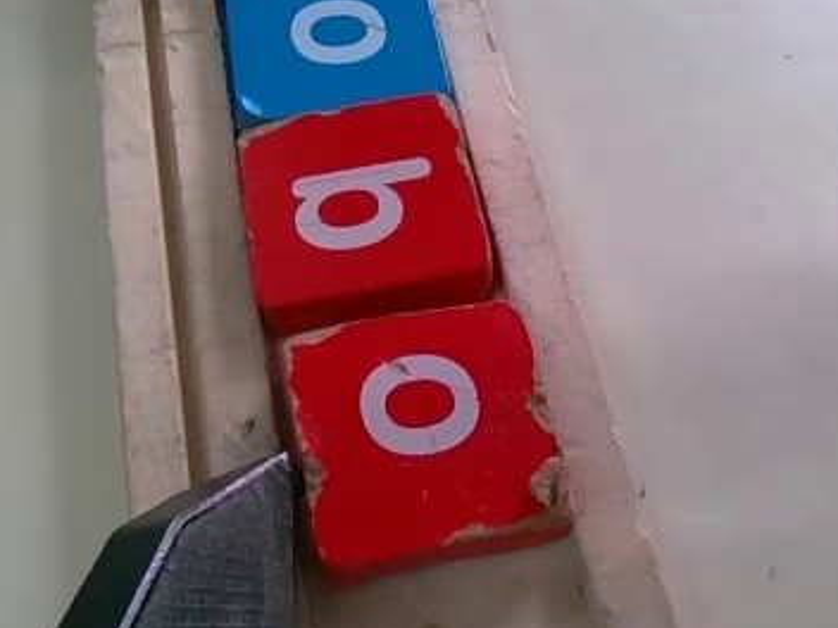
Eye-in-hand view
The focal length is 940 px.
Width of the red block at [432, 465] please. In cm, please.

It measures about 2.8cm.

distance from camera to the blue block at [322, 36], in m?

The depth is 0.135m.

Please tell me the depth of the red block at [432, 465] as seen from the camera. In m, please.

Its depth is about 0.107m.

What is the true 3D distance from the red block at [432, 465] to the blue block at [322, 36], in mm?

Just about 68mm.

